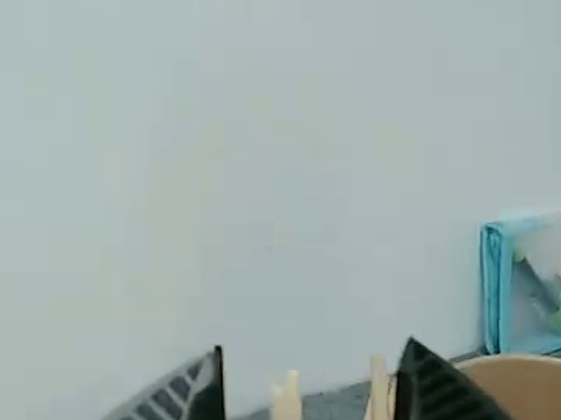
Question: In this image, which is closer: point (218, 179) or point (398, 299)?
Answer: Point (218, 179), by the look of it.

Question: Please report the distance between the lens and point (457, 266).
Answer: The depth is 567 mm.

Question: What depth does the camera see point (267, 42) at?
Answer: About 431 mm.

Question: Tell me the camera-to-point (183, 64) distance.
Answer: 410 mm.

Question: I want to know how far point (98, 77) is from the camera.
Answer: 389 mm from the camera.

